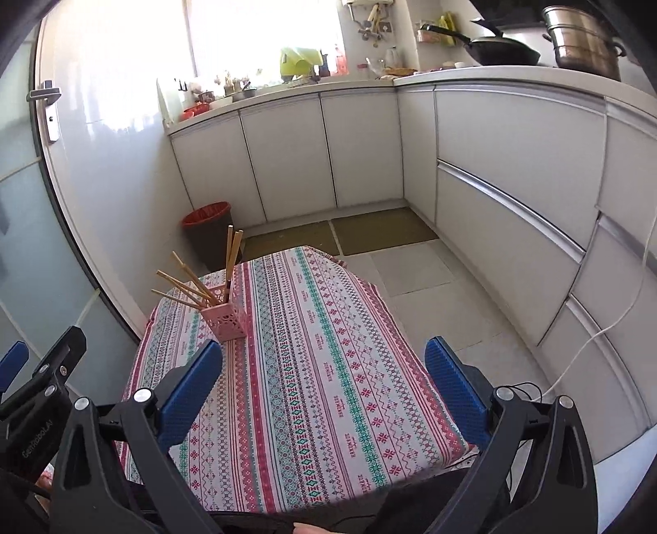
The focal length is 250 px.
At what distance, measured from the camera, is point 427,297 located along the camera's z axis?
0.878m

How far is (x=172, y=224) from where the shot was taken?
103.9cm

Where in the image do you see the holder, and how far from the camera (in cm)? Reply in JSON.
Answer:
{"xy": [224, 321], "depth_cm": 48.5}

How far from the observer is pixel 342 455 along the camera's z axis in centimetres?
29.8

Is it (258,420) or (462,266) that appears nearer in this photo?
(258,420)

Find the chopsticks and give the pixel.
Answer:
(185, 289)

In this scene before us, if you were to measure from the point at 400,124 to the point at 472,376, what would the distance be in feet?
4.578

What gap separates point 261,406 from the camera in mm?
383

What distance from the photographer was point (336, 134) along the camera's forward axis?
3.798 feet

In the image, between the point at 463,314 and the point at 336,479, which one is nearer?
the point at 336,479

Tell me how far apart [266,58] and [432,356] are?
2.001m

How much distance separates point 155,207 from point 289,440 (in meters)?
1.036

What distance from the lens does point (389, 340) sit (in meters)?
0.456

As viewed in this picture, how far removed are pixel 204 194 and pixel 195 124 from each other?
1.317 feet

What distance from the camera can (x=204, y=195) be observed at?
1249 millimetres

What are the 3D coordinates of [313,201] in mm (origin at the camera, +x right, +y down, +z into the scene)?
(-57, -392, 1371)

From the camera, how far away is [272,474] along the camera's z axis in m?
0.281

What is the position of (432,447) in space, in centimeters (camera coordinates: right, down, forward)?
(15.7, 25.6, 27.8)
